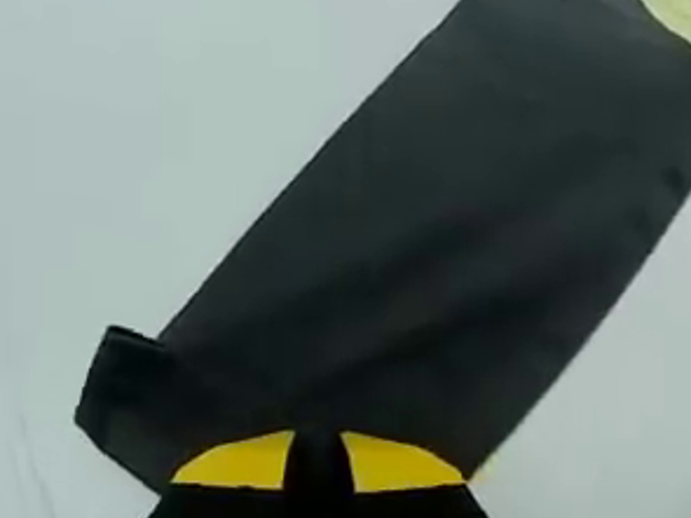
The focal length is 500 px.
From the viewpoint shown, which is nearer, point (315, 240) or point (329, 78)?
point (315, 240)

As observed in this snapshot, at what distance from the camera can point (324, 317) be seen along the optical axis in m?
0.151

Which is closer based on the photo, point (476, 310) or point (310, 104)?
point (476, 310)

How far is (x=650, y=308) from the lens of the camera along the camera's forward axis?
0.144 m

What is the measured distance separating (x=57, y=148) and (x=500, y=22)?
0.227 metres

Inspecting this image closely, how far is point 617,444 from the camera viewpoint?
12.5cm

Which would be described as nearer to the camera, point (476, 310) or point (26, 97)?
point (476, 310)

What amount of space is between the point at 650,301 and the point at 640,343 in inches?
0.64

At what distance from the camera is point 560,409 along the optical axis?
5.24 inches

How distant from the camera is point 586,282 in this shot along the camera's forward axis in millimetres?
149

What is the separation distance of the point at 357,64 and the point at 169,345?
5.70 inches

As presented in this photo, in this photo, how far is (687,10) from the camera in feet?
0.689

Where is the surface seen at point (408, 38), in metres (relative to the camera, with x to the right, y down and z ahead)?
(0.031, -0.104, 0.218)

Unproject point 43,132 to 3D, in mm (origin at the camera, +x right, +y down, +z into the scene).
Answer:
(-157, -64, 217)

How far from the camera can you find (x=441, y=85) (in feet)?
0.646

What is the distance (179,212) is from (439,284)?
0.100m

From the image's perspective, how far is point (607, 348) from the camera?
0.458 feet

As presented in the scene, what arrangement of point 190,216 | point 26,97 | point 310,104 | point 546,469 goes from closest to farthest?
1. point 546,469
2. point 190,216
3. point 310,104
4. point 26,97

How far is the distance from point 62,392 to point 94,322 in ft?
0.095

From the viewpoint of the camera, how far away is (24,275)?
174 millimetres

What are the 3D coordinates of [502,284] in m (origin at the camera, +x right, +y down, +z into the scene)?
(0.049, 0.008, 0.149)

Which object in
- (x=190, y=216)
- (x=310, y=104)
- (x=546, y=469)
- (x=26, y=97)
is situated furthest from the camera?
(x=26, y=97)

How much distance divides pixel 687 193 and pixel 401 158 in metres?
0.118
